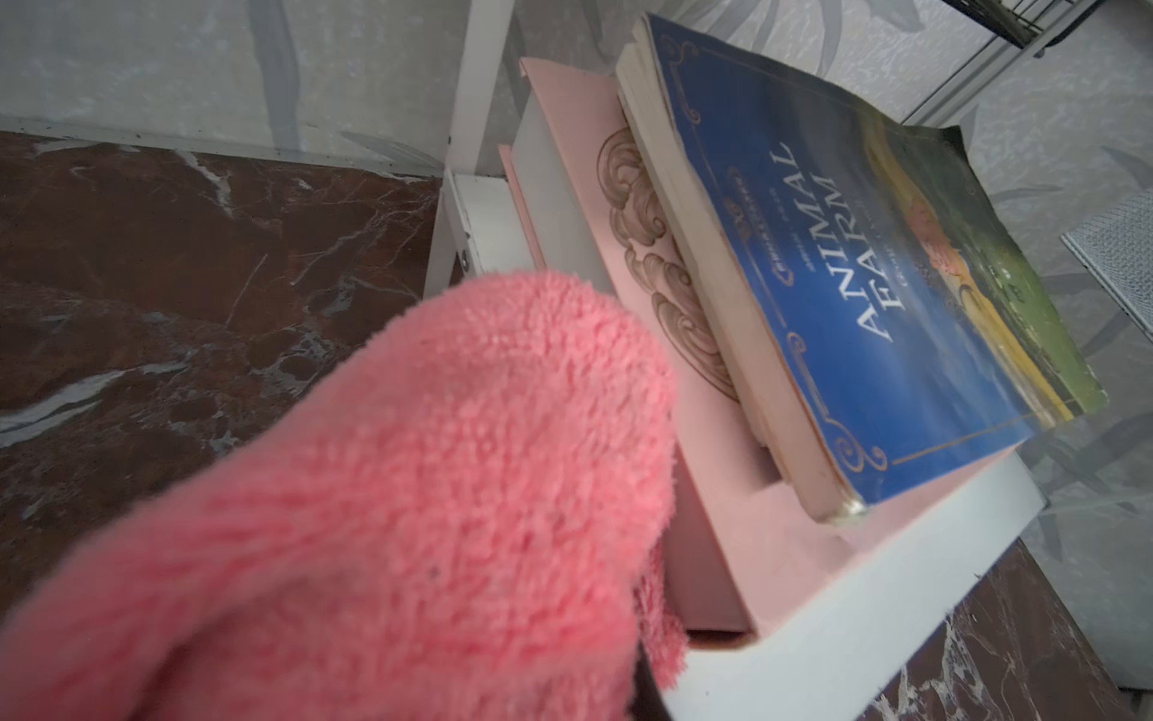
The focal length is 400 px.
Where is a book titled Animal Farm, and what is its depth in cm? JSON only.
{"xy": [902, 358], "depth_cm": 11.7}
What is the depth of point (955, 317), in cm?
14.6
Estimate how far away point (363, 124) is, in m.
0.356
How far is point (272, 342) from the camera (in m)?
0.261
